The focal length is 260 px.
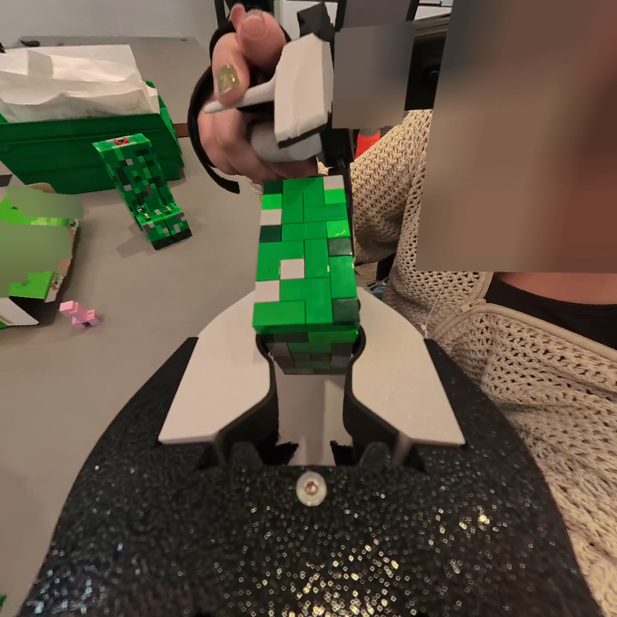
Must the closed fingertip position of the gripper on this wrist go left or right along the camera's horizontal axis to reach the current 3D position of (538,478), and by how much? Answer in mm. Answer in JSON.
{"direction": "right", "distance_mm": 49}

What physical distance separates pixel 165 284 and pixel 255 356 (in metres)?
0.38

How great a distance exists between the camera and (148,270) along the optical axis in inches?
16.31

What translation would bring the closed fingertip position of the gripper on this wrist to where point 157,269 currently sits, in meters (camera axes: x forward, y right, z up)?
(0.273, -0.244, 0.054)

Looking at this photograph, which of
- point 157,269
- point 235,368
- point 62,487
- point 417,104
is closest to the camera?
point 235,368

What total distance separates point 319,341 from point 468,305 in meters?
0.28

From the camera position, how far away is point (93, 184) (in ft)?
1.73

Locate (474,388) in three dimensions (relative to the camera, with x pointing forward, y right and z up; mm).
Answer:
(75, 48, -23)

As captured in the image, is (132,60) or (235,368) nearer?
(235,368)

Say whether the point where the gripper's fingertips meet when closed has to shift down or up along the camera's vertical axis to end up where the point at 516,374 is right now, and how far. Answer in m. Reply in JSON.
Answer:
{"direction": "down", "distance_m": 0.073}

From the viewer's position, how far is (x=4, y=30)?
2.42 metres

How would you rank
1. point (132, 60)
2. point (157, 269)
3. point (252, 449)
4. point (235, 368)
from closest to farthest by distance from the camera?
point (252, 449), point (235, 368), point (157, 269), point (132, 60)

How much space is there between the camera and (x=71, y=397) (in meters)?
0.29

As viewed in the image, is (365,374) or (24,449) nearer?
(365,374)

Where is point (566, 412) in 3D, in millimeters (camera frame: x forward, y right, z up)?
(214, 213, -86)

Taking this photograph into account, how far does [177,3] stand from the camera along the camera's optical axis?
2.69 metres

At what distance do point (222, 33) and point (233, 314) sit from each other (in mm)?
141

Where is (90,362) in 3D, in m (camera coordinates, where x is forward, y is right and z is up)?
(0.318, -0.268, -0.066)

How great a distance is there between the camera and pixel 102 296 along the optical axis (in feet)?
1.24

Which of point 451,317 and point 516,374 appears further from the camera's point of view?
point 451,317

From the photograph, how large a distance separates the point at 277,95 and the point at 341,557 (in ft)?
0.42

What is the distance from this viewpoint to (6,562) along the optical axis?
0.21 m

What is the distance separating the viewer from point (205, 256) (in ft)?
1.44

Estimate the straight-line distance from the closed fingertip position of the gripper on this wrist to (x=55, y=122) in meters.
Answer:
0.59

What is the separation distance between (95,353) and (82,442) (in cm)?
10.7

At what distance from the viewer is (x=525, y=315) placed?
0.815 feet

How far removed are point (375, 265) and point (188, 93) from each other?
92.4 cm
